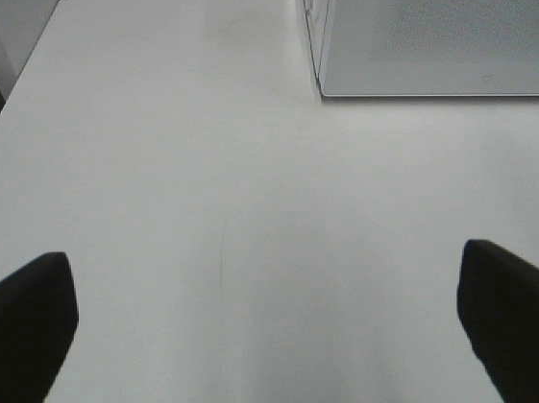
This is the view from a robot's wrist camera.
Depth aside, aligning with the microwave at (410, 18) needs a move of 14.8 cm to the right and 2.9 cm up.
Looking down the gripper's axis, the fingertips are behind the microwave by 37.2 cm.
